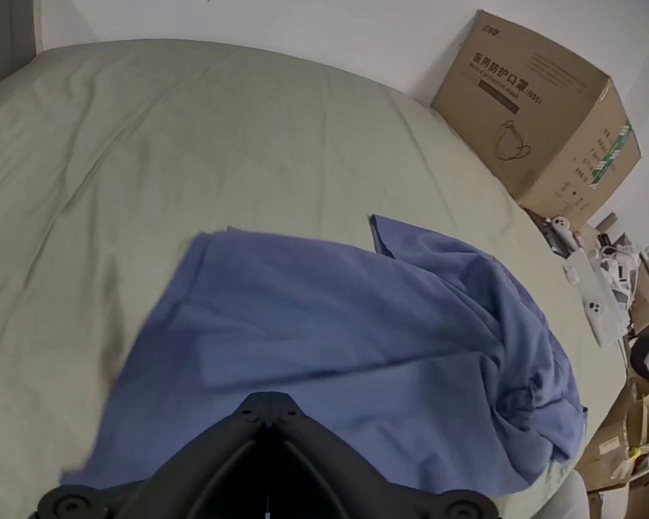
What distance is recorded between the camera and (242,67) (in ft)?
1.834

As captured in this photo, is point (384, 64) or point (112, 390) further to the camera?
point (384, 64)

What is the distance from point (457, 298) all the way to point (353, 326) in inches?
4.85

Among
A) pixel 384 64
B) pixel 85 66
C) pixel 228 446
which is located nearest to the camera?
pixel 228 446

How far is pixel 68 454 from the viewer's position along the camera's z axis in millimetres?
94

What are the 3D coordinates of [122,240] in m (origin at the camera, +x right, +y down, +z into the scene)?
(-0.168, -0.018, 0.197)

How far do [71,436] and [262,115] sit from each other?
1.535ft

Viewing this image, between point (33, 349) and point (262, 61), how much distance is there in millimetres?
800

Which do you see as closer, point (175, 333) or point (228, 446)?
point (228, 446)

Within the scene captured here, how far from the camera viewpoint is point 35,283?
141 millimetres

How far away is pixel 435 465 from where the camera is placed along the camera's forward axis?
17.4 centimetres

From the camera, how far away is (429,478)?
0.546ft

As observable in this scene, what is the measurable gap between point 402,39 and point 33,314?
47.17 inches

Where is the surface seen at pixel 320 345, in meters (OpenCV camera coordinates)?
(-0.002, 0.064, 0.207)

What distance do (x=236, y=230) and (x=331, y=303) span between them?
10.3 centimetres

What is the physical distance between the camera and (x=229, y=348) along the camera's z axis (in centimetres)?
17.8

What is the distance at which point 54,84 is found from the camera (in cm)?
31.2

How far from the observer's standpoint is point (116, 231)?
0.653 ft

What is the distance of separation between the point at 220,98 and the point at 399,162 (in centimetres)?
32.7

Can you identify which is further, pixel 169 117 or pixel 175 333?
pixel 169 117

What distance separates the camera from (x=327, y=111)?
0.518 metres

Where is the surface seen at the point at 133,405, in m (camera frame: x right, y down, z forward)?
(-0.110, 0.088, 0.127)

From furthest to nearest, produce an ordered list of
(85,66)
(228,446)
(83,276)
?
(85,66)
(83,276)
(228,446)
